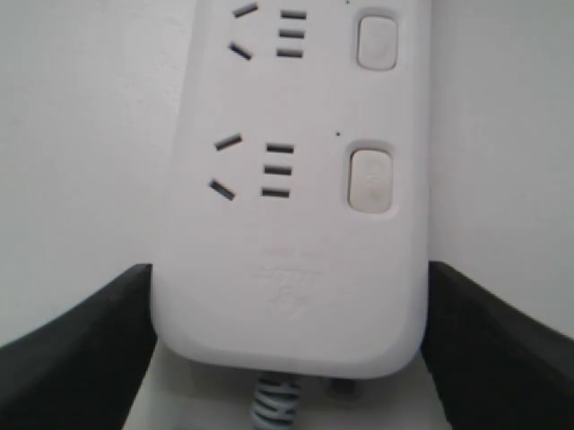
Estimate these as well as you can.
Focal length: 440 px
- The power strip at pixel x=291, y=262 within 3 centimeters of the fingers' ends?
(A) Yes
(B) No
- A
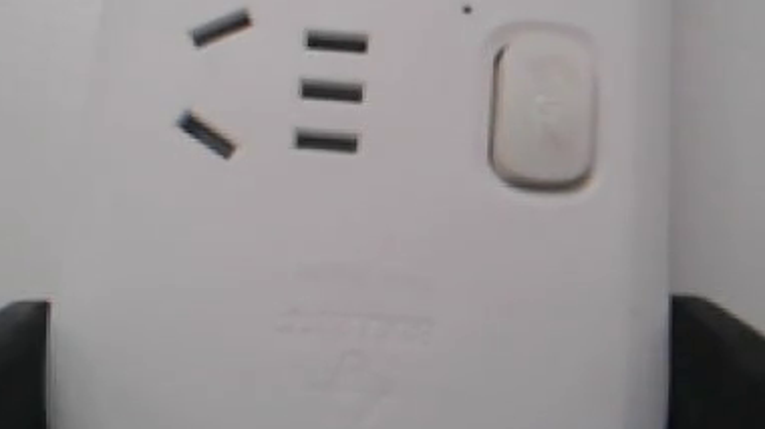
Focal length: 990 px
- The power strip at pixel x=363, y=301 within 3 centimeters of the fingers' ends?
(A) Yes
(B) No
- A
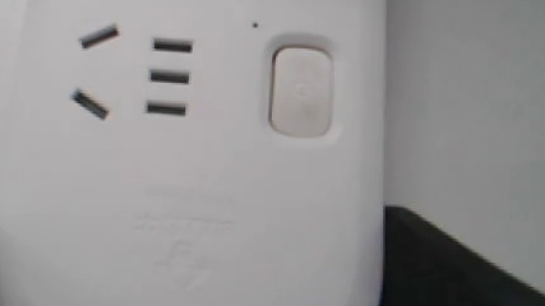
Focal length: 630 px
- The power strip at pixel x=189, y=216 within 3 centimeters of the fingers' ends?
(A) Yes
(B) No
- A
